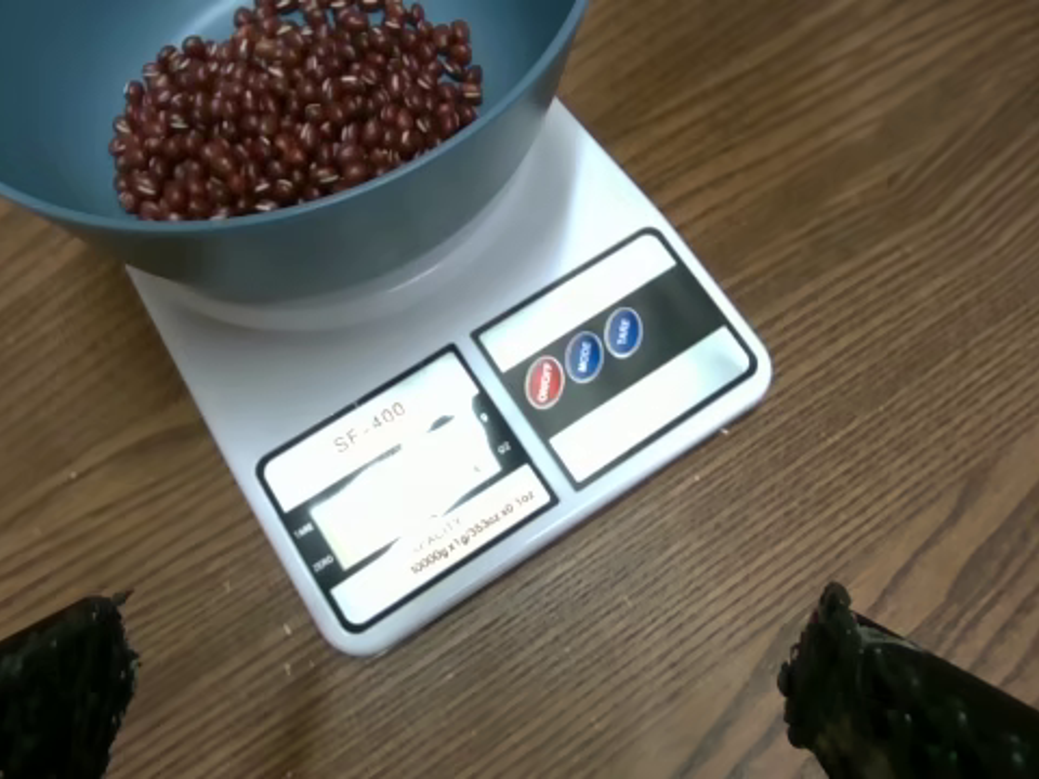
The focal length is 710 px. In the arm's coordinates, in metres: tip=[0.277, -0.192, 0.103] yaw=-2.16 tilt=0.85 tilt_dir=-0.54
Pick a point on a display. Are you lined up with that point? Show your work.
Display: at (408, 483)
Where the gripper would land if it went straight down: (492, 663)
Gap right in the picture ≈ -0.023 m
Gap up in the picture ≈ 0.047 m
Picture right, in the arm's axes = (cos(yaw), sin(yaw)) = (cos(-2.16), sin(-2.16)) = (-0.556, -0.831)
Picture up, in the arm's axes = (-sin(yaw), cos(yaw)) = (0.831, -0.556)
Move = gap right × picture right + gap up × picture up = -0.023 × (-0.556, -0.831) + 0.047 × (0.831, -0.556) = (0.052, -0.007) m
Target = tip + move = (0.277, -0.192) + (0.052, -0.007) = (0.329, -0.199) m
Length of the move = √(0.052² + (-0.007)²) = 0.052 m
Lined up (within 0.02 m)? 0.052 ≥ 0.02, so no
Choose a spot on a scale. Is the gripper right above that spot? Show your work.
Scale: at (440, 407)
Where the gripper would land if it went straight down: (492, 663)
Gap right in the picture ≈ -0.015 m
Gap up in the picture ≈ 0.069 m
Picture right, in the arm's axes = (cos(yaw), sin(yaw)) = (cos(-2.16), sin(-2.16)) = (-0.556, -0.831)
Picture up, in the arm's axes = (-sin(yaw), cos(yaw)) = (0.831, -0.556)
Move = gap right × picture right + gap up × picture up = -0.015 × (-0.556, -0.831) + 0.069 × (0.831, -0.556) = (0.066, -0.026) m
Target = tip + move = (0.277, -0.192) + (0.066, -0.026) = (0.343, -0.218) m
Length of the move = √(0.066² + (-0.026)²) = 0.071 m
Lined up (within 0.02 m)? 0.071 ≥ 0.02, so no
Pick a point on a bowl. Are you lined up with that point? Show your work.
Bowl: at (11, 72)
Where the gripper would land if it went straight down: (492, 663)
Gap right in the picture ≈ -0.128 m
Gap up in the picture ≈ 0.147 m
Picture right, in the arm's axes = (cos(yaw), sin(yaw)) = (cos(-2.16), sin(-2.16)) = (-0.556, -0.831)
Picture up, in the arm's axes = (-sin(yaw), cos(yaw)) = (0.831, -0.556)
Move = gap right × picture right + gap up × picture up = -0.128 × (-0.556, -0.831) + 0.147 × (0.831, -0.556) = (0.193, 0.025) m
Target = tip + move = (0.277, -0.192) + (0.193, 0.025) = (0.470, -0.167) m
Length of the move = √(0.193² + 0.025²) = 0.195 m
Lined up (within 0.02 m)? 0.195 ≥ 0.02, so no
